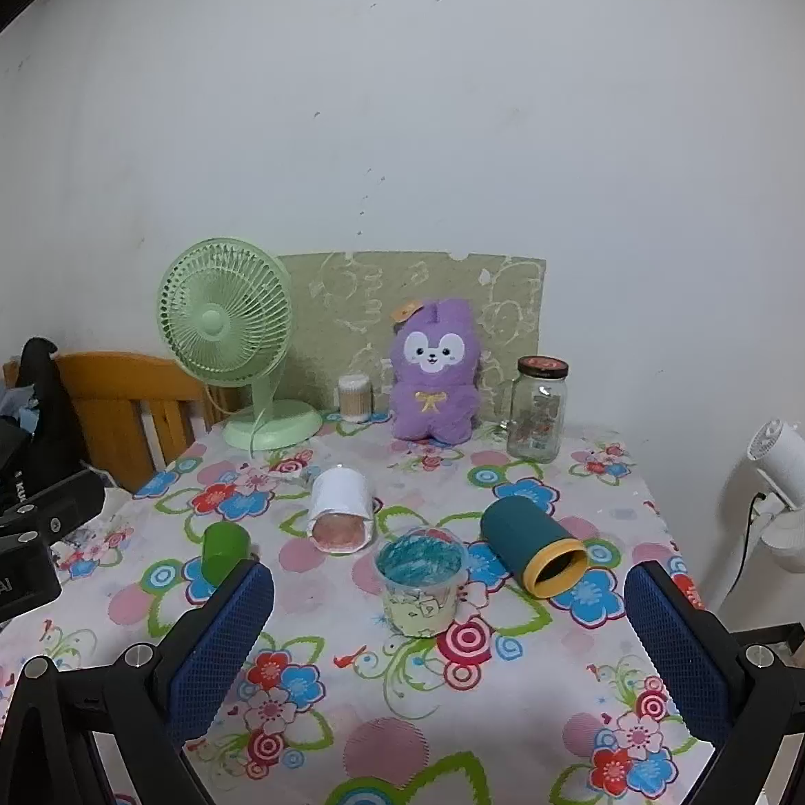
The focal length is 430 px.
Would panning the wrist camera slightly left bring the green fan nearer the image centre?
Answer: yes
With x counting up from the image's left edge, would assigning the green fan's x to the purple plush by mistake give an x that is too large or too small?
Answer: too small
